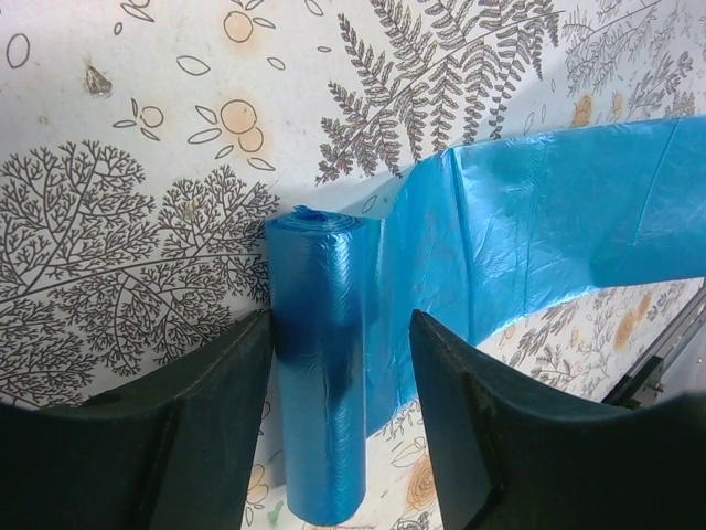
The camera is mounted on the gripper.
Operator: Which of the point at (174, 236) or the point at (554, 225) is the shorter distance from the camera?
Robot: the point at (174, 236)
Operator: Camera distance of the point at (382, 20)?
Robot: 14.9 centimeters
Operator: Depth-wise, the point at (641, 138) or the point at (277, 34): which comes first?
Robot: the point at (277, 34)
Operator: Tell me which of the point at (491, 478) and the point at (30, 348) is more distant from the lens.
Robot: the point at (30, 348)
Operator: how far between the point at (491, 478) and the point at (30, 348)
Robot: 11.3 centimeters
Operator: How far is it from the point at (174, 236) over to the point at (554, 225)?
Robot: 18.9 centimeters
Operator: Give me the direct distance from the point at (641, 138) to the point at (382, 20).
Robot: 15.3 centimeters
